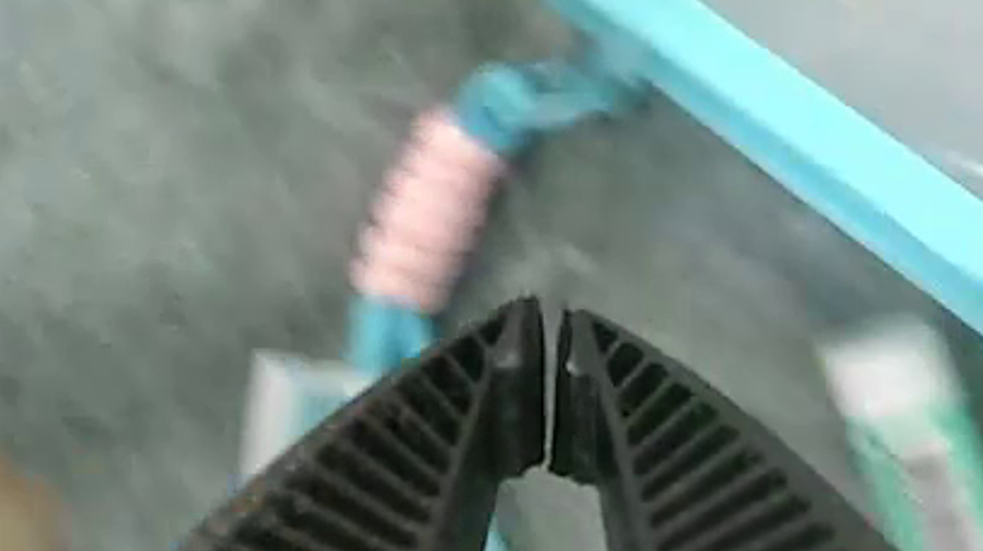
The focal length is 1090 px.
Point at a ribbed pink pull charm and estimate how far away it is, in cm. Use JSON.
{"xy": [428, 213], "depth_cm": 19.3}
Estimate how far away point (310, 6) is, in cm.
19.9
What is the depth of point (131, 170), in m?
0.198
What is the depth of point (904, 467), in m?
0.191
